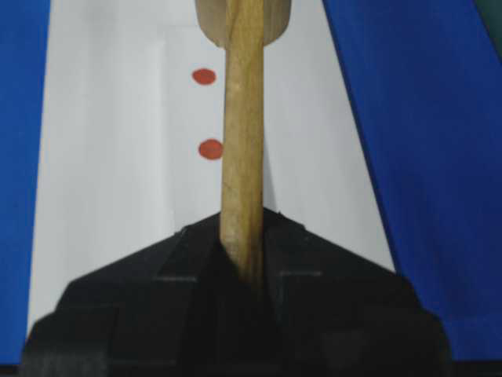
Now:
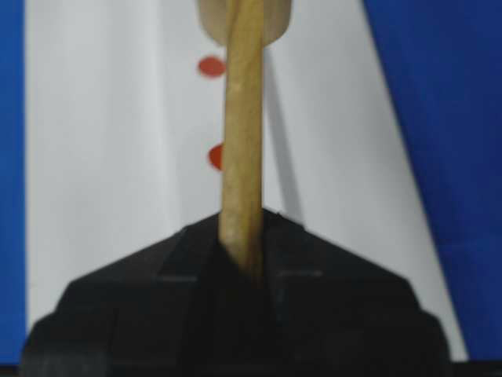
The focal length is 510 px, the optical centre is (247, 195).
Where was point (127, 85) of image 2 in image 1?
[136, 158]
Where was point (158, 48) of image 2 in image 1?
[167, 127]
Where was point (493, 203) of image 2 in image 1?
[470, 288]
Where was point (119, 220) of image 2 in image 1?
hidden
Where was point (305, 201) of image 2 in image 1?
hidden
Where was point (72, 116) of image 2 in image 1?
[83, 185]
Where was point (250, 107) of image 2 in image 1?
moved
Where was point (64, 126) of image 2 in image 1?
[75, 195]
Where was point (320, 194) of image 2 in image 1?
hidden
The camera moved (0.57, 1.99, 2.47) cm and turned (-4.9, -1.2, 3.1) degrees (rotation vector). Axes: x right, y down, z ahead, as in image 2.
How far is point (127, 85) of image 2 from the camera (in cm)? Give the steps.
In image 1: (136, 158)
Lens distortion: small
Without the rotation = (136, 158) rotated by (4.9, 1.2, -3.1) degrees = (143, 120)
Shift in y = 120 − 85 = 35 px
Pixels from centre = 120 − 195 = -75 px
Depth = (focal length × move down − pixels from centre × move ahead) / shift = (510 × 1.99 − (-75) × 2.47) / 35 = (1014.9 − (-185.25)) / 35 = 1200.15 / 35 = 34.3 cm
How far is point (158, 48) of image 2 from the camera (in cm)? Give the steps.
In image 1: (167, 127)
Lens distortion: small
Without the rotation = (167, 127) rotated by (4.9, 1.2, -3.1) degrees = (172, 87)
Shift in y = 87 − 48 = 39 px
Pixels from centre = 87 − 195 = -108 px
Depth = (focal length × move down − pixels from centre × move ahead) / shift = (510 × 1.99 − (-108) × 2.47) / 39 = (1014.9 − (-266.76)) / 39 = 1281.66 / 39 = 32.9 cm
